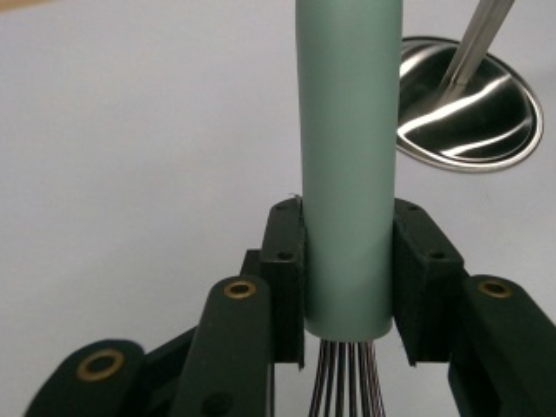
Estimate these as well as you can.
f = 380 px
Estimate the camera's range to the spot at (47, 115). I need it in inches. Return JSON.
Answer: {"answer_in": 10.5}
What's the 3D distance the spot at (308, 119) to the whisk handle at (346, 157) (inches)? Return JSON.
Answer: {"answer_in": 0.5}
does the camera sit more than 6 inches from the spot at (152, 39)
Return JSON.
Answer: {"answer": true}
